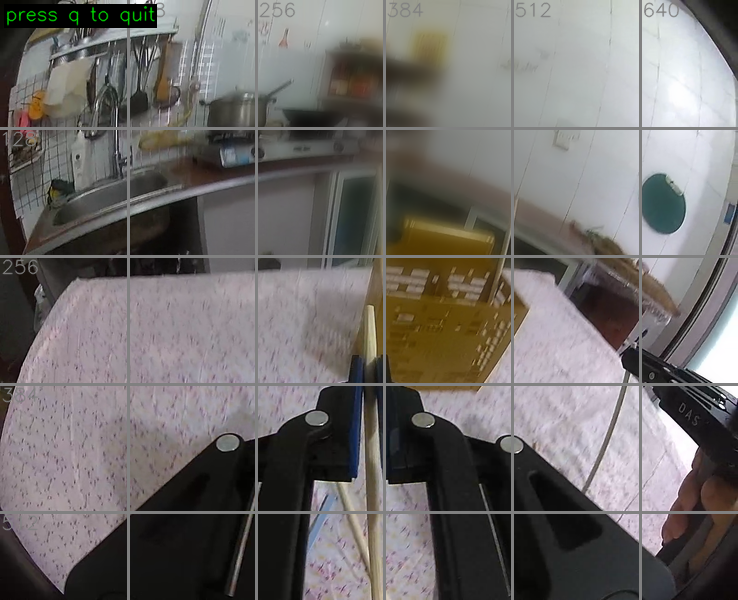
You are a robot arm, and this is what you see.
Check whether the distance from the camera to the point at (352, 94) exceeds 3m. No
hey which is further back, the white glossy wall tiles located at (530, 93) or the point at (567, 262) white glossy wall tiles located at (530, 93)
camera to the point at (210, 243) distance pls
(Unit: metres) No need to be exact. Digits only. 0.9
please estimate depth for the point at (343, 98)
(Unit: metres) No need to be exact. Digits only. 1.4
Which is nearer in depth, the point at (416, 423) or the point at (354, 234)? point at (416, 423)
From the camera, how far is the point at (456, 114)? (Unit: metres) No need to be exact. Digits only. 1.5
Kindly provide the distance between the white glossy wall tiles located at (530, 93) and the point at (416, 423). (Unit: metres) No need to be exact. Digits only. 1.9
